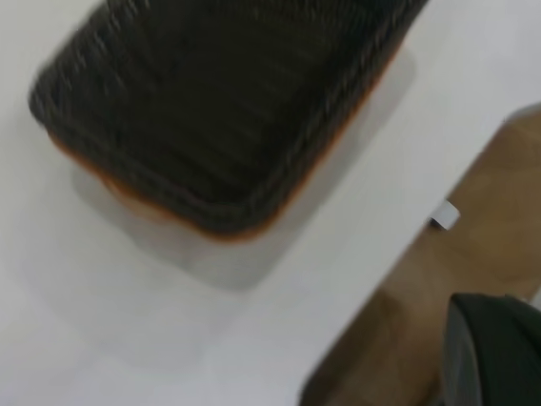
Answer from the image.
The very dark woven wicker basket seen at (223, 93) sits 50.3cm from the camera.
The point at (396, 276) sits 131.1cm from the camera.
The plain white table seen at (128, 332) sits 46.4cm from the camera.
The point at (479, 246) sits 134.5cm from the camera.
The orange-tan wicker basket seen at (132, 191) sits 40.7cm from the camera.
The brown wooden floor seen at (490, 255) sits 133.7cm from the camera.
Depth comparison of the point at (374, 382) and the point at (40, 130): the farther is the point at (374, 382).
